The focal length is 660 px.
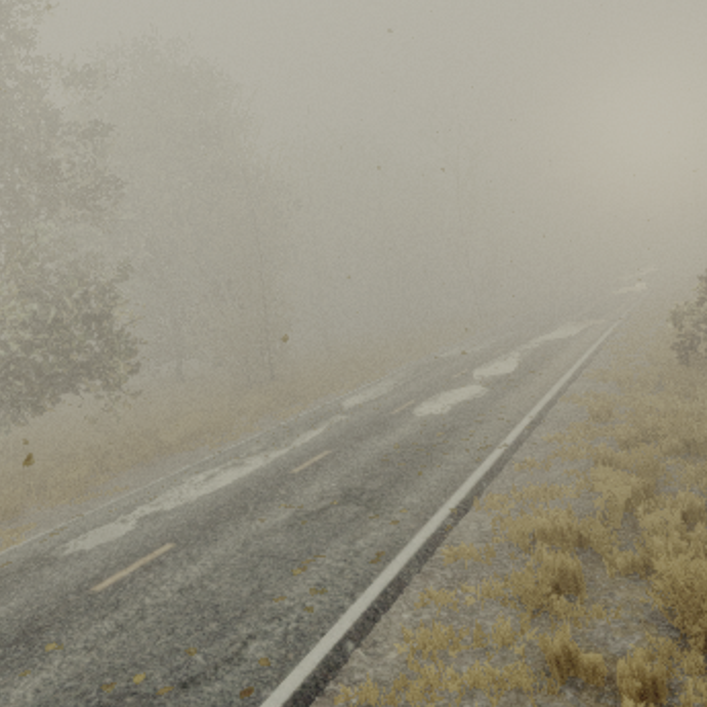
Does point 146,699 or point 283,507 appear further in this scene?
point 283,507

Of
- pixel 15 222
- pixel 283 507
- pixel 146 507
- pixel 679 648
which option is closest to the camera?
pixel 679 648

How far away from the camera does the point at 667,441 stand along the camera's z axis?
1186cm

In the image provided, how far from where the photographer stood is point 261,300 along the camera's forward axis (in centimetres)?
2728

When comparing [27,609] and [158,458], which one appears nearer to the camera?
[27,609]

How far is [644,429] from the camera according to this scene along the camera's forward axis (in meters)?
13.0

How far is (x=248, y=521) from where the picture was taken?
1088 centimetres

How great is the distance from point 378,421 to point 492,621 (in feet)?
31.9

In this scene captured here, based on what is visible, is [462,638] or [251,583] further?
[251,583]

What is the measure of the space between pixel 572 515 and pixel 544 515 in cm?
103

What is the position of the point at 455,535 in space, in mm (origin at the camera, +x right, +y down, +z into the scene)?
(1361, 2412, 9718)

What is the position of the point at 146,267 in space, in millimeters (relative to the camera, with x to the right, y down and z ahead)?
(-10039, -4246, 30657)

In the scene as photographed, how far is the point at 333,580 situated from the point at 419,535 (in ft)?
5.28

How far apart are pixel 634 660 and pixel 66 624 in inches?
241

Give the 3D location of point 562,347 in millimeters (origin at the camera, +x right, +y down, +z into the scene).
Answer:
(7771, -449, 25678)

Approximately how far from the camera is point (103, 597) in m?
8.76

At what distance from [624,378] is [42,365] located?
15.2 m

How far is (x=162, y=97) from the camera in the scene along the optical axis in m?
29.3

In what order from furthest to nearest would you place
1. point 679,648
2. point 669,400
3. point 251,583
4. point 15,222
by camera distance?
point 15,222
point 669,400
point 251,583
point 679,648

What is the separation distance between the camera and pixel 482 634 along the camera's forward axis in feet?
23.6

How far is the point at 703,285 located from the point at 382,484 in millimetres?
10726

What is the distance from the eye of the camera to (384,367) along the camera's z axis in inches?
1152
